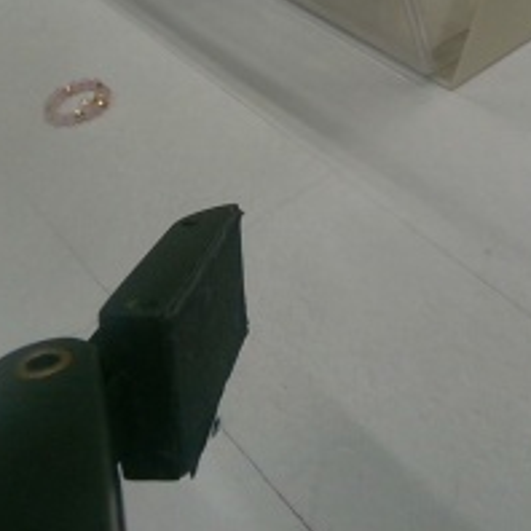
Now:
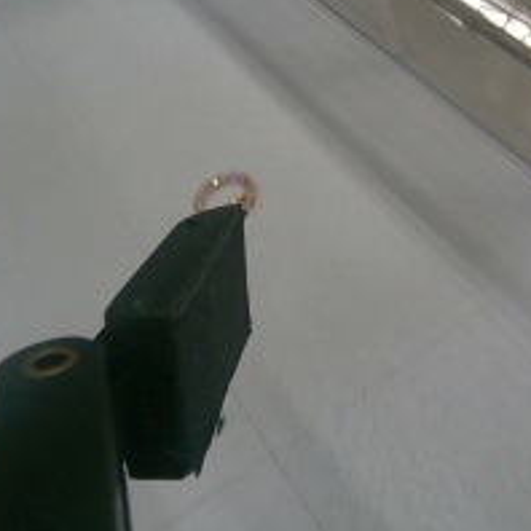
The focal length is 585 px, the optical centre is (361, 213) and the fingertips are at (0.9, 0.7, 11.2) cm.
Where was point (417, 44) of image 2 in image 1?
out of view
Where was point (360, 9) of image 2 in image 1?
out of view
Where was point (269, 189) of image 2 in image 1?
[123, 92]
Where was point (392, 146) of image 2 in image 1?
[250, 50]
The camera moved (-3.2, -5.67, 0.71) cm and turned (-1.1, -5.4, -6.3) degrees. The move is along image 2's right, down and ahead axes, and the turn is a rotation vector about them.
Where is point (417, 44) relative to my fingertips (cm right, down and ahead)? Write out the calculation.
Same point in image 1: out of view, so can't triangulate
Estimated depth: about 29.4 cm
Right of the camera = (x - centre x) * depth / focal length = (417 - 361) * 29.4 / 585 = 2.8 cm
Down from the camera = (y - centre y) * depth / focal length = (44 - 213) * 29.4 / 585 = -8.5 cm
Offset = (right, down, depth) - fingertips = (2.8, -8.5, 29.4) - (0.9, 0.7, 11.2) = (1.9, -9.2, 18.2) cm
Between the fingers? no
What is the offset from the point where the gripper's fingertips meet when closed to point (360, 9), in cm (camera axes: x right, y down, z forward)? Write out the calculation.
Same point in image 1: out of view, so can't triangulate
Estimated depth: about 32.6 cm
Right of the camera = (x - centre x) * depth / focal length = (360 - 361) * 32.6 / 585 = -0.1 cm
Down from the camera = (y - centre y) * depth / focal length = (9 - 213) * 32.6 / 585 = -11.4 cm
Offset = (right, down, depth) - fingertips = (-0.1, -11.4, 32.6) - (0.9, 0.7, 11.2) = (-1.0, -12.1, 21.4) cm
Between the fingers? no
